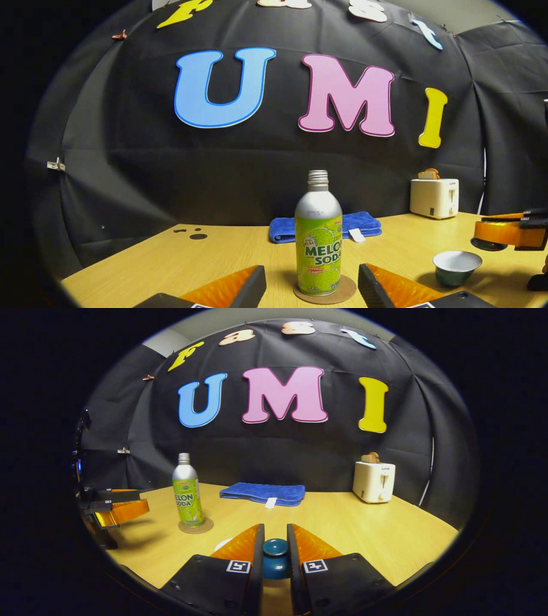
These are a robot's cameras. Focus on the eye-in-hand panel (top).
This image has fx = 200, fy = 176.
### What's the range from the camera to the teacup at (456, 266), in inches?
5.4 in

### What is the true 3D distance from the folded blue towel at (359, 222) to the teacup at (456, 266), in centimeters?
34.6 cm

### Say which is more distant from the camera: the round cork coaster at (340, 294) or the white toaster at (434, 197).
The white toaster

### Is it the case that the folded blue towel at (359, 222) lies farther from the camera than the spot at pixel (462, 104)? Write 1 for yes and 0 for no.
0

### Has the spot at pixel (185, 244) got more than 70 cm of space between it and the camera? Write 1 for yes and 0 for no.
0

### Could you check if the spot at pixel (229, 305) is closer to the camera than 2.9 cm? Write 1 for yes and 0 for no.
0

